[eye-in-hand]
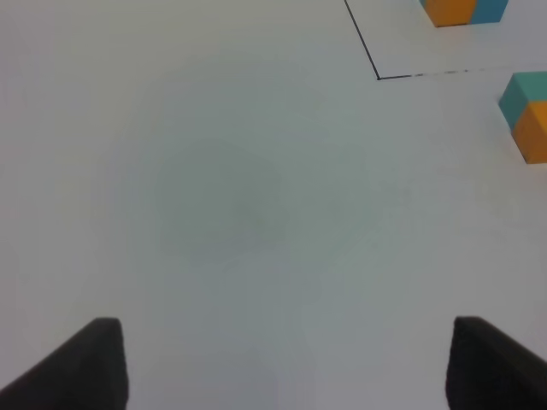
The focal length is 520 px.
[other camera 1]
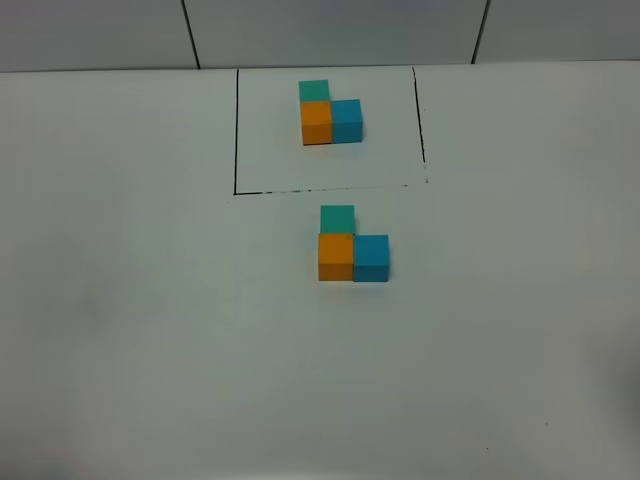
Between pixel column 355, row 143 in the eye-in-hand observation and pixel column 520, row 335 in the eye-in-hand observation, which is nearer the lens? pixel column 520, row 335 in the eye-in-hand observation
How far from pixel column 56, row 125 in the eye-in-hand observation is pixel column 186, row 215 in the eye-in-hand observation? 167 millimetres
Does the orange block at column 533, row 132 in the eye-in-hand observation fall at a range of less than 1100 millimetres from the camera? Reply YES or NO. YES
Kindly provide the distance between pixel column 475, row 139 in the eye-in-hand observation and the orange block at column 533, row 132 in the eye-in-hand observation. 48 millimetres
